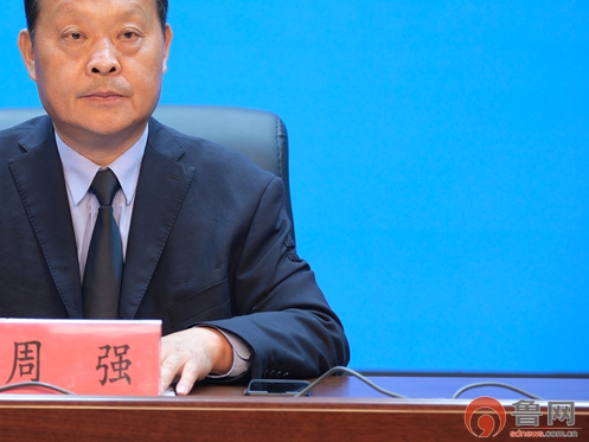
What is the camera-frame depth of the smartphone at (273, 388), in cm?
311.0
